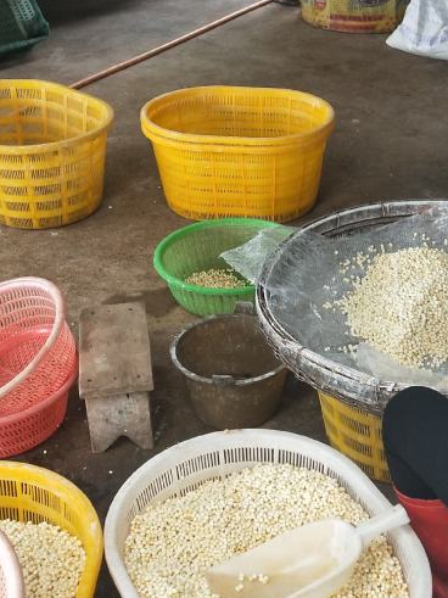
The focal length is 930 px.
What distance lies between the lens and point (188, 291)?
7.90ft

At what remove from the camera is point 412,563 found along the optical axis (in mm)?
1458

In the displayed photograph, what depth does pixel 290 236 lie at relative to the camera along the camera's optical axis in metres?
2.16

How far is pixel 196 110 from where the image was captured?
311cm

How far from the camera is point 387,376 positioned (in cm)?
181

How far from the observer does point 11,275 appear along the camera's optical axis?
9.12 ft

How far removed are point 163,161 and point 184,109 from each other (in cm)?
27

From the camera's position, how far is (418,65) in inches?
172

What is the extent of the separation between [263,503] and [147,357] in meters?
0.50

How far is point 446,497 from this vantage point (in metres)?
1.45

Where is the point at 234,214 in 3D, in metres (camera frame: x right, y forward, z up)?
(0.03, 2.94, 0.27)

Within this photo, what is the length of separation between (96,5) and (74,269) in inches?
121

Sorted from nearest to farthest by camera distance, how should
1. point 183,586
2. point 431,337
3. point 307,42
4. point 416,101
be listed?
point 183,586 → point 431,337 → point 416,101 → point 307,42

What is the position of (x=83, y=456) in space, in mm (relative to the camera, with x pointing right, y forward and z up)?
(-308, 2130, -346)

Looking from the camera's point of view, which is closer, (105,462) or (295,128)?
(105,462)

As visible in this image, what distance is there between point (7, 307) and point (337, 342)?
2.89 feet

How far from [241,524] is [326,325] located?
497 mm

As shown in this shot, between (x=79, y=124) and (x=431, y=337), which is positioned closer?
(x=431, y=337)

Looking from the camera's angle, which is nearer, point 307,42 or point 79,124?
point 79,124

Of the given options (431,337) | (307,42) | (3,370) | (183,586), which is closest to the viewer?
(183,586)

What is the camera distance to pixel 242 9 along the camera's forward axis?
5.21 m

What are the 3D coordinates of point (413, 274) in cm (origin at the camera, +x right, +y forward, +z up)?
(42, 202, 5)

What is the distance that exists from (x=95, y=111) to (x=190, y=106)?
310mm
